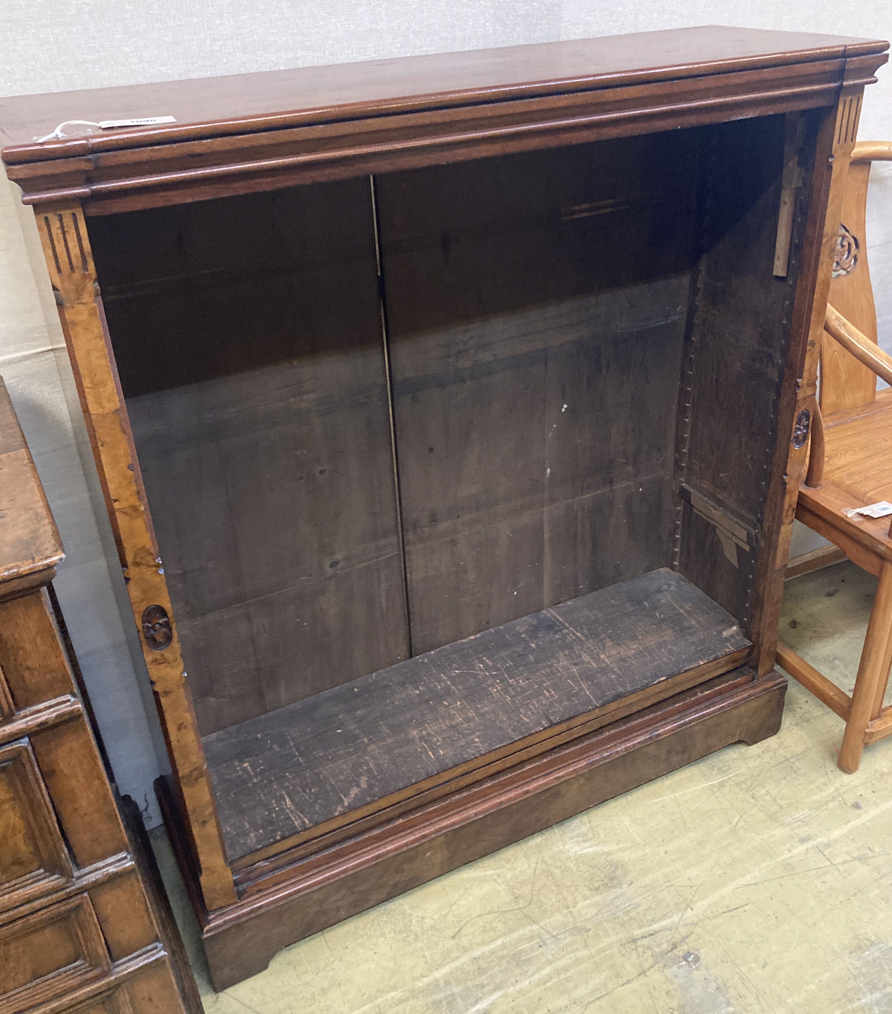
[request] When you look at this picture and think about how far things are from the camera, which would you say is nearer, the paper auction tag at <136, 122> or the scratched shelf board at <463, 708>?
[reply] The paper auction tag.
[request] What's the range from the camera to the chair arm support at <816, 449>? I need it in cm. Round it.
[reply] Approximately 225 centimetres.
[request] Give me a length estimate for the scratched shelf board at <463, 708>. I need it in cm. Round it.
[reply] Approximately 86 centimetres.
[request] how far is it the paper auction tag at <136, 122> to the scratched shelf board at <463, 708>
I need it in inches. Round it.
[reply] Approximately 42 inches.
